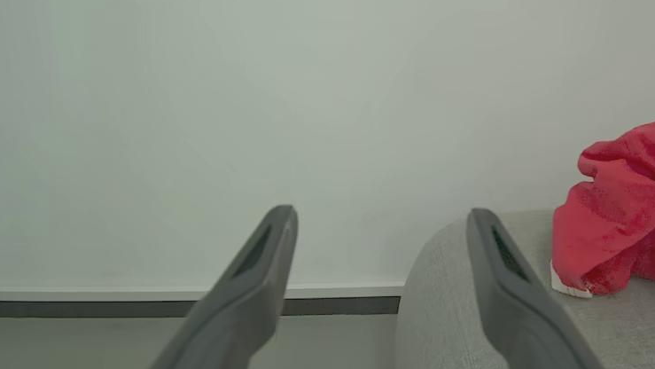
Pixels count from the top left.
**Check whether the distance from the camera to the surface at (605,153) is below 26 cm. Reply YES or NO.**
NO.

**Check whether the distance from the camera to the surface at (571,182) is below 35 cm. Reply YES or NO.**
NO.

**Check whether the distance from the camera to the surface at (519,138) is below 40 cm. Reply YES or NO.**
NO.

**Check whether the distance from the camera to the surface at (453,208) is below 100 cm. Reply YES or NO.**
YES.

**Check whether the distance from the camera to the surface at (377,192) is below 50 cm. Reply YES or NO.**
NO.

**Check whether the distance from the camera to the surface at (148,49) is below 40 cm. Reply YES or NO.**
NO.

